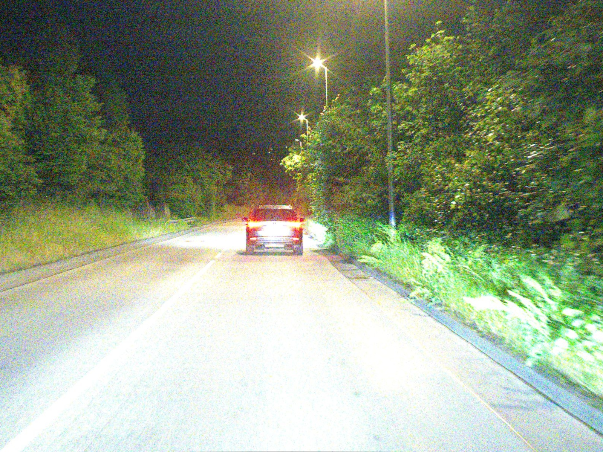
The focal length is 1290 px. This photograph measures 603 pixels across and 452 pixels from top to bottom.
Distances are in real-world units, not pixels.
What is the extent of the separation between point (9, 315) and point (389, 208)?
13958 mm

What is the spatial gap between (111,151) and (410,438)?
41711 millimetres

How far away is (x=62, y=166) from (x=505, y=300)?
2729 centimetres

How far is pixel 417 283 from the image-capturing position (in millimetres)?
22329

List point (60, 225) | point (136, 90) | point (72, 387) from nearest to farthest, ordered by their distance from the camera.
point (72, 387), point (60, 225), point (136, 90)

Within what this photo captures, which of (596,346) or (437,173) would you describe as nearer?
(596,346)

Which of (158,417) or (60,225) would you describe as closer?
(158,417)

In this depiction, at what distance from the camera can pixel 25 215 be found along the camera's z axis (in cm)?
3269

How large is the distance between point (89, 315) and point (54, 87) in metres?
23.9

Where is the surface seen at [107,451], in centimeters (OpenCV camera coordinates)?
(-121, 140, 806)

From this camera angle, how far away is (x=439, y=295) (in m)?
18.5

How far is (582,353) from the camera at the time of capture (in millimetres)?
10174

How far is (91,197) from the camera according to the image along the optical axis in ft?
160

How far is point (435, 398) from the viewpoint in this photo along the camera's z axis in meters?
10.5

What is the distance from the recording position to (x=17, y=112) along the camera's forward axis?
31902mm

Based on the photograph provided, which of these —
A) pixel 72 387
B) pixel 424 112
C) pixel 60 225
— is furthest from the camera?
pixel 60 225

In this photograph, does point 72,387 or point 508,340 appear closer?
point 72,387

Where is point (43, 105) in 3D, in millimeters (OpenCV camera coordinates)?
(-6768, -3150, 33805)

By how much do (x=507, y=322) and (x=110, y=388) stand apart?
4650mm

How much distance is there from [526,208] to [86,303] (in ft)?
24.5

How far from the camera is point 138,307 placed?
64.0ft

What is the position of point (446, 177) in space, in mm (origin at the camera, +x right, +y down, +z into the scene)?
(2786, -926, 24806)

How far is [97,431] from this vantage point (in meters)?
8.80
